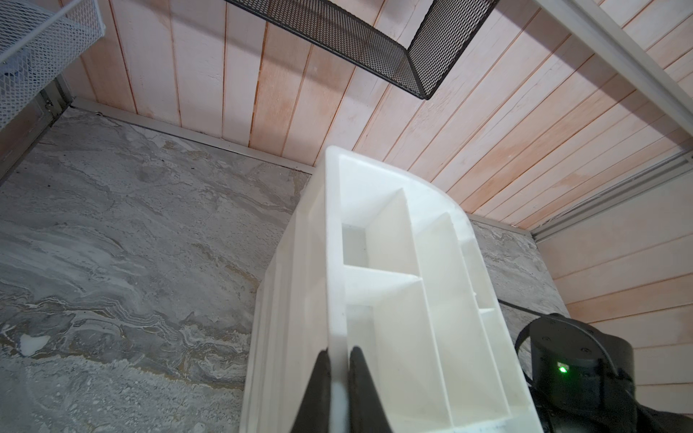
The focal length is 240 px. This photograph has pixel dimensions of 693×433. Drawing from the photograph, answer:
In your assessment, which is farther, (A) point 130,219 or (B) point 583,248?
(B) point 583,248

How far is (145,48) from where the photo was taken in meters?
0.348

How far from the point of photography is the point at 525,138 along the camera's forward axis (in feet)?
1.658

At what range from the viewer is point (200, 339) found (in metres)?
0.289

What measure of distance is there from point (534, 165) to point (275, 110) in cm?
58.6

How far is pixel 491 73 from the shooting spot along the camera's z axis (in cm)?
40.2

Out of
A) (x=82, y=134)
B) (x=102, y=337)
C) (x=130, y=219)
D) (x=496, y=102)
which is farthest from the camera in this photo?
(x=496, y=102)

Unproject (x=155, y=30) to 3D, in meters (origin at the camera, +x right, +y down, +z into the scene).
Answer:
(-0.254, -0.246, 0.334)

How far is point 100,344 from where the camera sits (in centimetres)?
25.3

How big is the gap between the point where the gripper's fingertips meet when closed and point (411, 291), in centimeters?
10.1

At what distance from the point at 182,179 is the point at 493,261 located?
674mm

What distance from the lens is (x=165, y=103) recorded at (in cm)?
40.9

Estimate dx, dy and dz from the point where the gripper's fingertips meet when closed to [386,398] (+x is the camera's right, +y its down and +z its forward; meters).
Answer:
(0.034, 0.074, 0.088)

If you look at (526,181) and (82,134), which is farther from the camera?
(526,181)

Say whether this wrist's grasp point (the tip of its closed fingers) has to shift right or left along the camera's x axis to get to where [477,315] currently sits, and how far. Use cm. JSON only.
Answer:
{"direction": "right", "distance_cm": 10.5}

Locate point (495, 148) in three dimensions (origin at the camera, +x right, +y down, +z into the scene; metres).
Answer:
(0.332, -0.147, 0.521)

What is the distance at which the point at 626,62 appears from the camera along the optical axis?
35.1 centimetres

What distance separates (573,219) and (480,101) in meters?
0.521

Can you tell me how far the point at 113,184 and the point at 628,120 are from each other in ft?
2.964

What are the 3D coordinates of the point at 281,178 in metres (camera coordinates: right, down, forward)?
(-0.110, -0.075, 0.453)

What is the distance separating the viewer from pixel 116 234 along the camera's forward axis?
306 mm

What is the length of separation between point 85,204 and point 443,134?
0.581 meters

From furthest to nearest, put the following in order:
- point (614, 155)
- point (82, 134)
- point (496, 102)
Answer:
point (614, 155)
point (496, 102)
point (82, 134)

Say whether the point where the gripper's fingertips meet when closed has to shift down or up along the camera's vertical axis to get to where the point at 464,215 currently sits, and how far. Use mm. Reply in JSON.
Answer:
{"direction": "up", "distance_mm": 55}

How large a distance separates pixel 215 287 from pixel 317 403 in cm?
30.3

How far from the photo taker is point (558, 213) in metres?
0.715

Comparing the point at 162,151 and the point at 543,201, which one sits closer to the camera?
the point at 162,151
